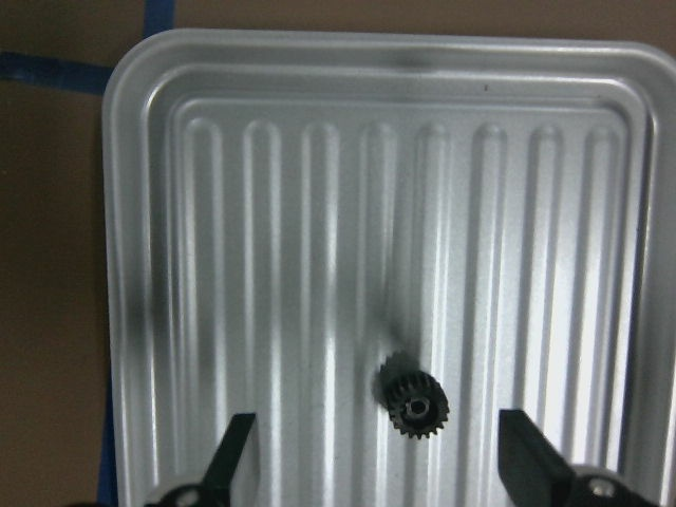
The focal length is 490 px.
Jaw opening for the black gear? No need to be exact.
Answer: 2 cm
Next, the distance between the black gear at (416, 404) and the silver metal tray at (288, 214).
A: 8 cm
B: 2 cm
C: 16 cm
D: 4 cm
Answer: A: 8 cm
